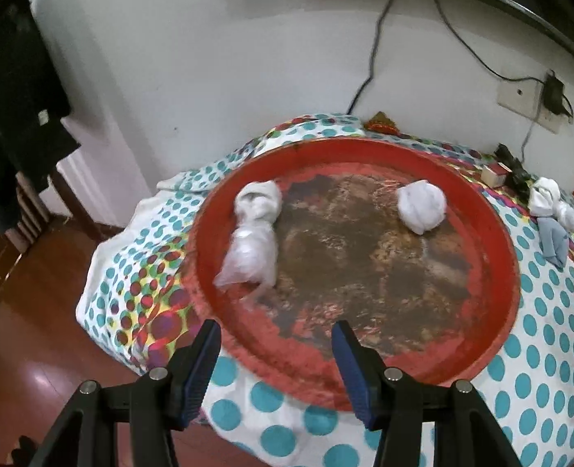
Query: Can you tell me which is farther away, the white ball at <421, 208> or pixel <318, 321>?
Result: the white ball at <421, 208>
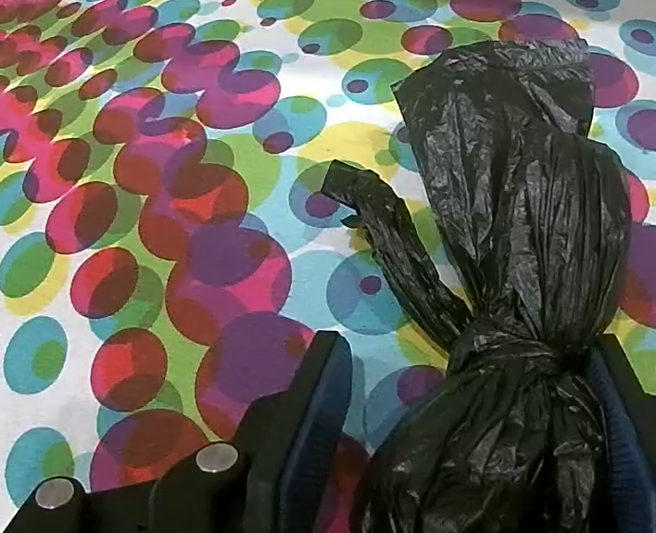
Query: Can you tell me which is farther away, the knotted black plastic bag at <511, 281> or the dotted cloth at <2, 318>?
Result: the dotted cloth
